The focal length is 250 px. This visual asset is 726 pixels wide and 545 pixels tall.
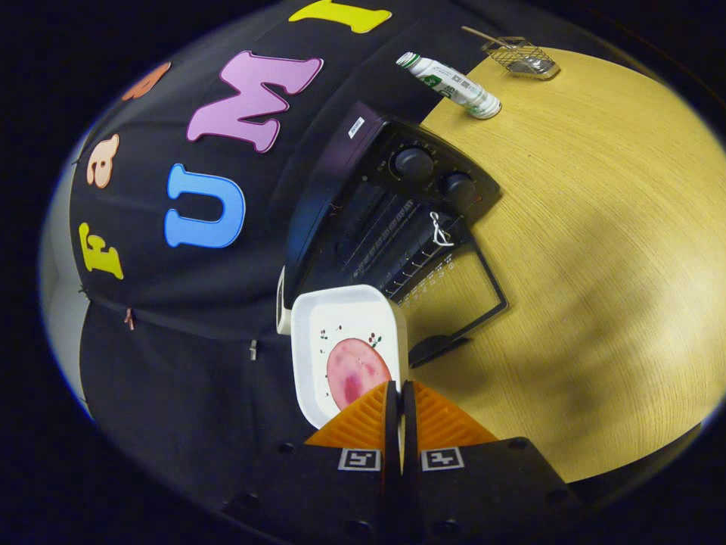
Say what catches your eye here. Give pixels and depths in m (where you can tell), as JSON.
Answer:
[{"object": "table", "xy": [594, 265], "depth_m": 0.155}, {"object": "wire basket", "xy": [525, 57]}, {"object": "black oven", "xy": [390, 204], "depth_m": 0.411}, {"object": "white dish", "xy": [337, 333]}, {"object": "bottle", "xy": [452, 83]}]

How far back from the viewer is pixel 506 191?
27.2 centimetres

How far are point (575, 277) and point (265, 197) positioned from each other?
791mm

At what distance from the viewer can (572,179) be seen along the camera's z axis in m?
0.181

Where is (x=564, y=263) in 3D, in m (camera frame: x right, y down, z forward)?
(0.199, -0.014, 0.188)

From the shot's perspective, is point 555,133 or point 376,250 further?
point 376,250

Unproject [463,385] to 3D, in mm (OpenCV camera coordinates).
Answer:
(125, 168, 269)

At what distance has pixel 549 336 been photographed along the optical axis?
0.187m

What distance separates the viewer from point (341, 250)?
541 mm

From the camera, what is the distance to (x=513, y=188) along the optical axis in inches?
10.26

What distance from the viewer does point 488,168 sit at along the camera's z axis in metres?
0.305

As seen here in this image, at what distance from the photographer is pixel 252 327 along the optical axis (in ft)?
3.523

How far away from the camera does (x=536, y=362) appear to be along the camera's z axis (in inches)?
7.54

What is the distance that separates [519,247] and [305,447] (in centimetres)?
29.0

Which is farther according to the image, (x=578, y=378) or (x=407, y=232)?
(x=407, y=232)

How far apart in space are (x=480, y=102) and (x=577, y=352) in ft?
1.405

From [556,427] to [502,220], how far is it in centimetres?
28.9

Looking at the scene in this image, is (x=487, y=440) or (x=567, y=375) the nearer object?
(x=487, y=440)
